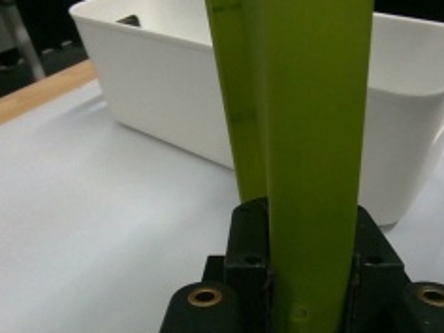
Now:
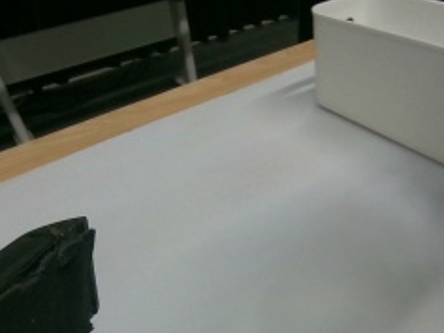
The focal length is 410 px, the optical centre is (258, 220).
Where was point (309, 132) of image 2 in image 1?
[105, 158]
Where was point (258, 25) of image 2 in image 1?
hidden
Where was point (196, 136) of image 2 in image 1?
out of view
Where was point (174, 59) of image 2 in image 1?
[21, 72]
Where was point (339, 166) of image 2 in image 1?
[135, 198]
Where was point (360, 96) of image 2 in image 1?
[153, 109]
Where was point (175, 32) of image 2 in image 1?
[14, 42]
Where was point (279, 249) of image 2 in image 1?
[43, 331]
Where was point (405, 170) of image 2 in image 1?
[212, 190]
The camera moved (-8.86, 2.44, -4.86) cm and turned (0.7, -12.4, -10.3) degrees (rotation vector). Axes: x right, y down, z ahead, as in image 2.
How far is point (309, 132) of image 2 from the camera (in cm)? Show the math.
In image 1: (105, 158)
Lens distortion: small
With the camera's turn undone = (105, 158) rotated by (-0.7, 12.4, 10.3) degrees = (212, 149)
Parallax in x = 212 − 309 = -97 px
Pixels from centre = 212 − 258 = -46 px
Depth = (focal length × move right − pixels from centre × move ahead) ÷ parallax = (410 × (-8.86) − (-46) × (-4.86)) ÷ (-97) = (-3632.6 − 223.56) ÷ (-97) = -3856.16 ÷ (-97) = 39.8 cm
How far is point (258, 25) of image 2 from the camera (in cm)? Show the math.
In image 1: hidden, so can't triangulate
Depth by eye ≈ 252.6 cm
